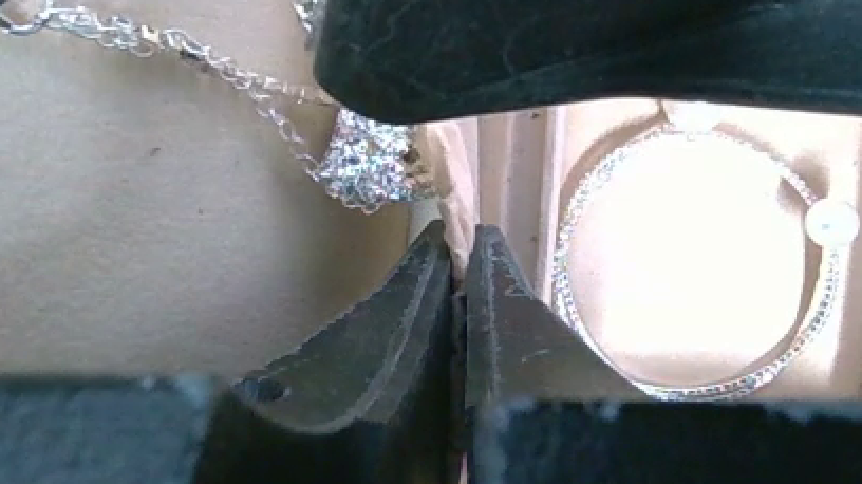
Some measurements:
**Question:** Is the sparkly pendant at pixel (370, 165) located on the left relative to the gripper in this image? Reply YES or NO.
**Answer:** YES

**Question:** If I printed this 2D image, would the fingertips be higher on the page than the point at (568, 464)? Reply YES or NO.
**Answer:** YES

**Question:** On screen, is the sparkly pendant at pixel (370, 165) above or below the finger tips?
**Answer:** above

